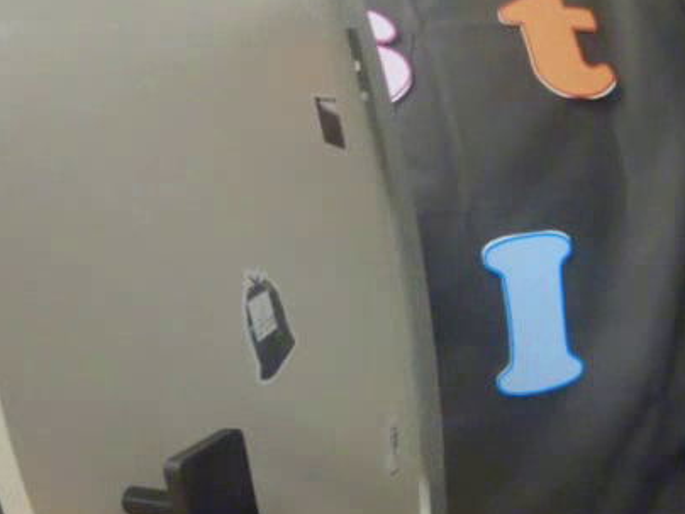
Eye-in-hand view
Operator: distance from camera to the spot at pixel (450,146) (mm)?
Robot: about 868 millimeters
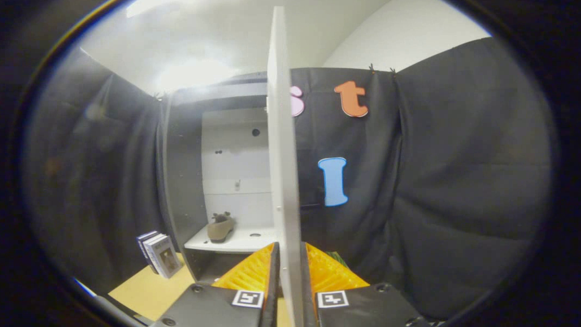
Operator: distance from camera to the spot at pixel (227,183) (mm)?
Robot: about 774 millimeters
